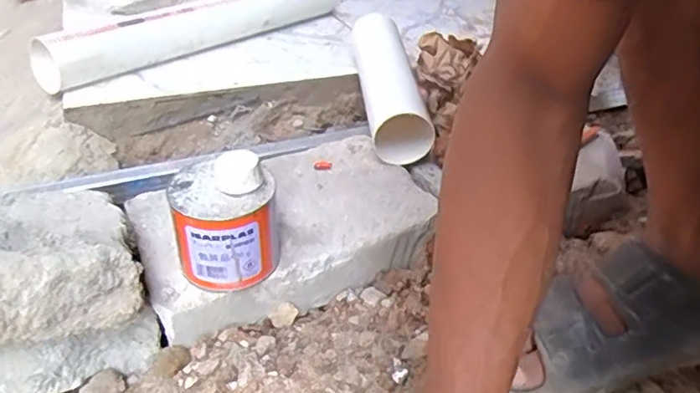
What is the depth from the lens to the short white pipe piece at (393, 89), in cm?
84.0
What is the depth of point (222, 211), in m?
0.530
